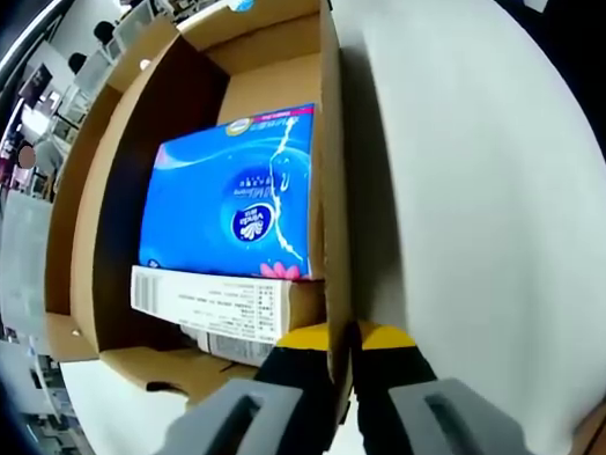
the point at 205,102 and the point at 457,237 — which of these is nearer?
the point at 457,237

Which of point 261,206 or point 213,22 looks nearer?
point 261,206

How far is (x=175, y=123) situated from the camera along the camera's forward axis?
0.19 metres

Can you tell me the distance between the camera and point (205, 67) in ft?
0.69

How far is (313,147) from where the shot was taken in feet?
0.39

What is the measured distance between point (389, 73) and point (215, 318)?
23.3 centimetres

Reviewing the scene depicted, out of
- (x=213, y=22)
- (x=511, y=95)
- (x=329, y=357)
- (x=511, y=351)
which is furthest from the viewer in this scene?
(x=213, y=22)

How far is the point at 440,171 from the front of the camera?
0.15 meters

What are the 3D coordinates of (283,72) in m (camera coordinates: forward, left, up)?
(0.218, 0.025, 0.160)

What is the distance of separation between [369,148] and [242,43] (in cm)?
17.9

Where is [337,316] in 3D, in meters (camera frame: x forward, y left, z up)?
(0.088, -0.012, -0.034)

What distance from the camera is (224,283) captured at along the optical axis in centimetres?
10.7

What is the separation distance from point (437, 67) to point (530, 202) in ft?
0.49

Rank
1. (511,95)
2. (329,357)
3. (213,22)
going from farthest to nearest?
(213,22) → (511,95) → (329,357)

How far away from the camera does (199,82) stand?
20.7 cm

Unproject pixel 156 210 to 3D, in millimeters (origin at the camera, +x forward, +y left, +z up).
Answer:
(145, 101, 10)

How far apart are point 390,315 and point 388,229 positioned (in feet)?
0.18

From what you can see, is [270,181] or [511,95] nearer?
[270,181]

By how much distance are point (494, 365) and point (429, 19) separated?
0.36m

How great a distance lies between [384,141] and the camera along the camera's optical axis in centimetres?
16.9

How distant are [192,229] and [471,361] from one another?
7.52 inches

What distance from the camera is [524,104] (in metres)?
0.13

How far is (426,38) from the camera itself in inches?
7.14
